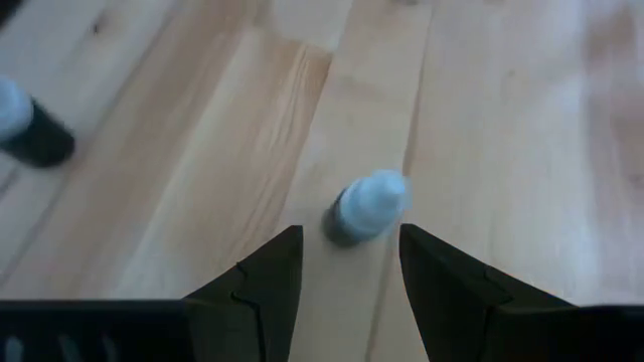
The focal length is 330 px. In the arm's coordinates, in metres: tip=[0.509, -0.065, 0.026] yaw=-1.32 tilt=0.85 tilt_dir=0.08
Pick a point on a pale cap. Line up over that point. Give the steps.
Pale cap: at (364, 207)
Spot straight below the gripper: (341, 255)
Error right in the picture ≈ 0.003 m
Error up in the picture ≈ 0.011 m
Picture right, in the arm's axes = (cos(yaw), sin(yaw)) = (cos(-1.32), sin(-1.32)) = (0.248, -0.969)
Picture up, in the arm's axes = (-sin(yaw), cos(yaw)) = (0.969, 0.248)
Move = error right · picture right + error up · picture up = 0.003 · (0.248, -0.969) + 0.011 · (0.969, 0.248) = (0.011, 0.000) m
Goal = tip + move = (0.509, -0.065) + (0.011, 0.000) = (0.520, -0.065) m
Length of the move = √(0.011² + 0.000²) = 0.011 m
Lined up before the move (within 0.02 m)? 0.011 < 0.02, so yes
